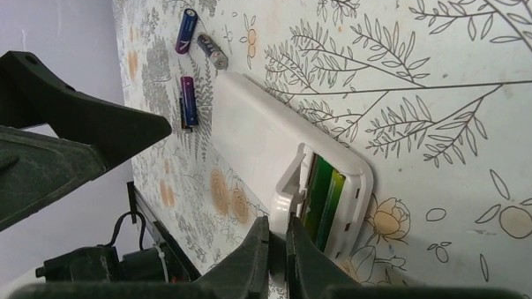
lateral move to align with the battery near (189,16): left by 7.3 cm
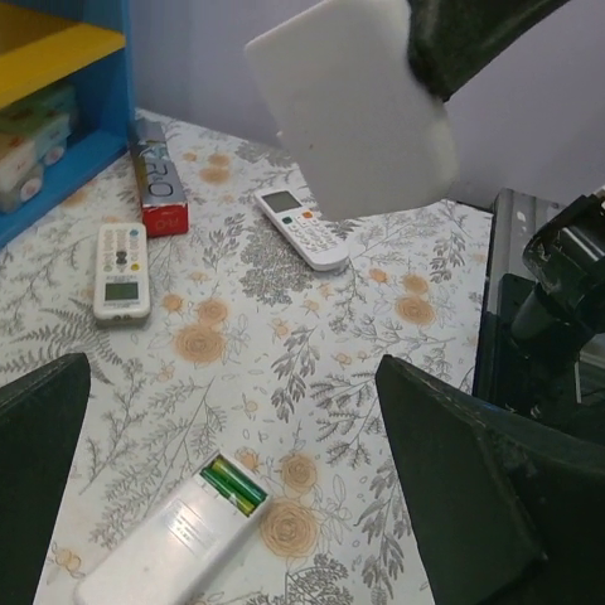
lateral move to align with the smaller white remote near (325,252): right by 9.0 cm
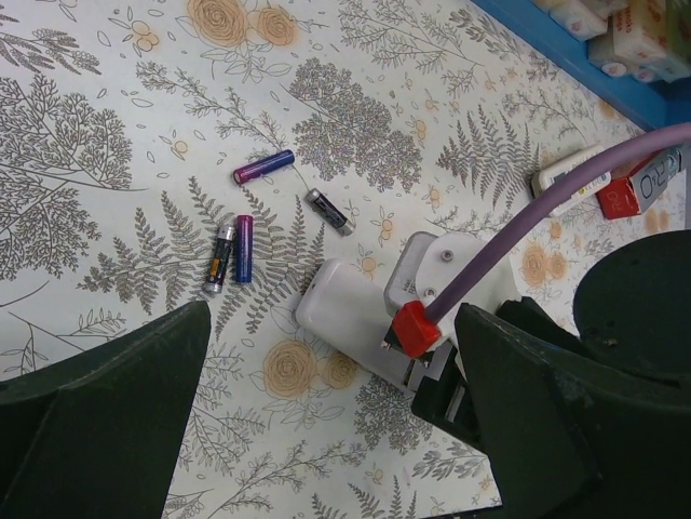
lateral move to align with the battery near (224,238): left by 6.9 cm
